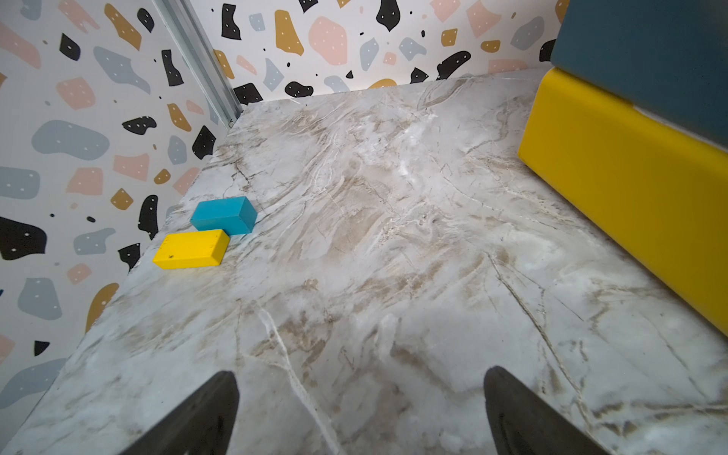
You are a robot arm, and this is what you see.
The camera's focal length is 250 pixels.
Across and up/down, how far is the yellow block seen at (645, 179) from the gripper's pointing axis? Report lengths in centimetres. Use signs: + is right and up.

16.1, 5.0

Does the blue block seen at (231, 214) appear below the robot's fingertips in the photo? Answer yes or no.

no

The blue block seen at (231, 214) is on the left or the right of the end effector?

left

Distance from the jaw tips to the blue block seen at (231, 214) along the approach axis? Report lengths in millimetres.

149

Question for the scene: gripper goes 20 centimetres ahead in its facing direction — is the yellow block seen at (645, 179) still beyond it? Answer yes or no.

no

